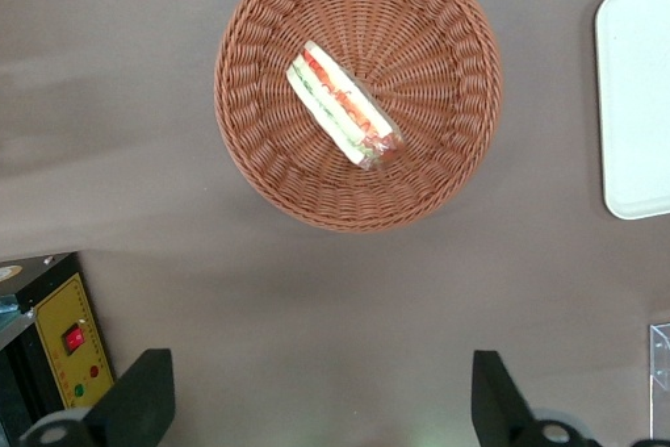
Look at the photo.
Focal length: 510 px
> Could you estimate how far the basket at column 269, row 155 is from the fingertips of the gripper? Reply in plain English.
The gap from the gripper tips to the basket at column 269, row 155 is around 16.5 inches.
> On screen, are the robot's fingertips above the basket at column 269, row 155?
No.
